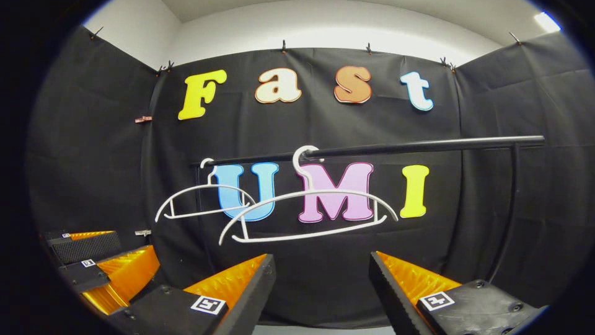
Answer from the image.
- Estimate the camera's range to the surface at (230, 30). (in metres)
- 1.157 metres
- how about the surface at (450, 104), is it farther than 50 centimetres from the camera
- yes
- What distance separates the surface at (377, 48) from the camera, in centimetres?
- 97.5 centimetres
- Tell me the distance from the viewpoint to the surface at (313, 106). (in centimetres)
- 89.8 centimetres
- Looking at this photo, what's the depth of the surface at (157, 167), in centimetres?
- 87.0 centimetres
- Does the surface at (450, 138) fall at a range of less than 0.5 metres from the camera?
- no
